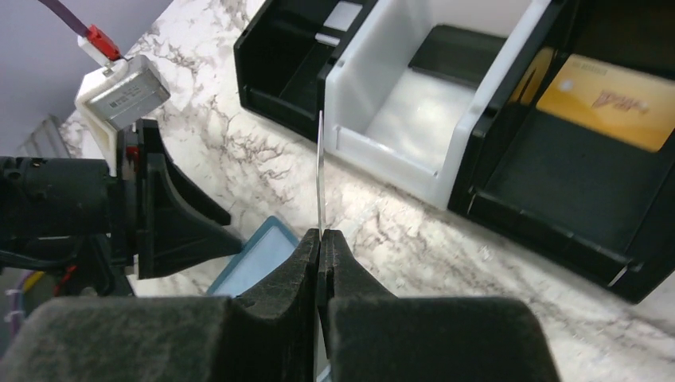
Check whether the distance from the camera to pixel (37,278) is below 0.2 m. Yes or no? no
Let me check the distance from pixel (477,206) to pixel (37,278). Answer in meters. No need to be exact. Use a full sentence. The estimated distance from pixel (37,278) to pixel (477,206) is 0.55 m.
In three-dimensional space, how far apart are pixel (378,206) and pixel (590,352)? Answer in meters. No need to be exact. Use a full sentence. As the crow flies, pixel (378,206) to pixel (590,352) is 0.18 m.
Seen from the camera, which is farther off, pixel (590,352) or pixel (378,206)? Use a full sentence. In this photo, of pixel (590,352) and pixel (378,206), the more distant one is pixel (378,206).
